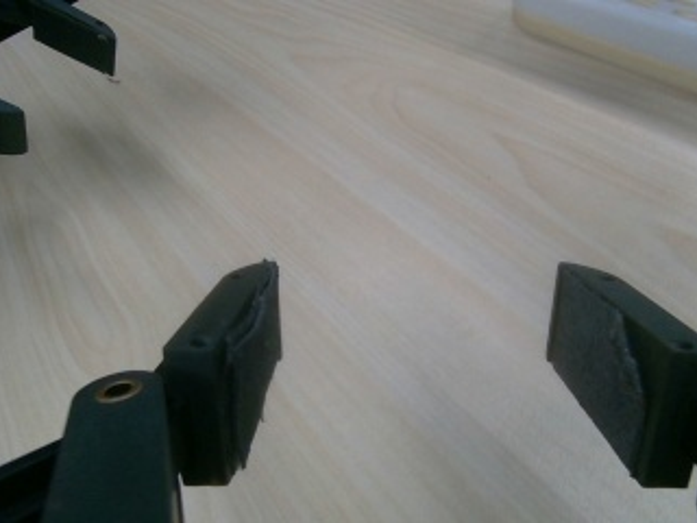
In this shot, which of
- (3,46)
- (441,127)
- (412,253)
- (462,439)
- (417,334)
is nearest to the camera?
(462,439)

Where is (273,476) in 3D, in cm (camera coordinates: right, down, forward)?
(-2.5, 7.2, 16.0)

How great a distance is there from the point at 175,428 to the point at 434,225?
0.154 m

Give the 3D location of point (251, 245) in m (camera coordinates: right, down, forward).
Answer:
(-0.045, -0.008, 0.222)

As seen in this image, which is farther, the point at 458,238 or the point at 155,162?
the point at 155,162

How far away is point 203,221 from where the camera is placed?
0.240 m

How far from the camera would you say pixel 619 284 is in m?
0.083

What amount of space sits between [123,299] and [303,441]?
0.114 meters

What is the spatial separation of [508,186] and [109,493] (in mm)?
192

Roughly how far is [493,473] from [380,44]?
0.825 ft

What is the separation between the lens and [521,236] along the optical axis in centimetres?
18.9

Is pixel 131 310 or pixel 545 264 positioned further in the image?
pixel 131 310

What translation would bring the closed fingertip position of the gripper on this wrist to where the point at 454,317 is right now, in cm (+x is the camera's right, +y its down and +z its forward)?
(2.6, 1.4, 6.5)

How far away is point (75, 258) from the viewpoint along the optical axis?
246 mm

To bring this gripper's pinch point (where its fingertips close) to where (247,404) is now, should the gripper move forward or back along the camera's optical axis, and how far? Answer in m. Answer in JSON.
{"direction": "back", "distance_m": 0.036}

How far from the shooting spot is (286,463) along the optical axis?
162 millimetres

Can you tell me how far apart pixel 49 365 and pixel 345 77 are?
0.213 m

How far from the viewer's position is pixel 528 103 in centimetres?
23.3

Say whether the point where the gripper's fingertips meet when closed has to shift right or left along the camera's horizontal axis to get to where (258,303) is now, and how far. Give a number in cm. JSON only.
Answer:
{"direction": "left", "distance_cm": 3.0}

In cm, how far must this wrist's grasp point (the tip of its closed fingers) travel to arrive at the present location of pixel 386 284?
8.1

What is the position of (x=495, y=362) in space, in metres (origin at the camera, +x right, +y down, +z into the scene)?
(0.052, 0.035, 0.163)

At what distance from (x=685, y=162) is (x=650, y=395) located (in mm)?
168

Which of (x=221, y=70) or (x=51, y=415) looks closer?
(x=51, y=415)

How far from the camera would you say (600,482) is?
5.33 inches

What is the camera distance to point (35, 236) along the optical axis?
0.865 ft

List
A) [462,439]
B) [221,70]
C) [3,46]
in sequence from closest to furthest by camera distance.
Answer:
[462,439] < [221,70] < [3,46]

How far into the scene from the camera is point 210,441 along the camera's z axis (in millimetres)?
69
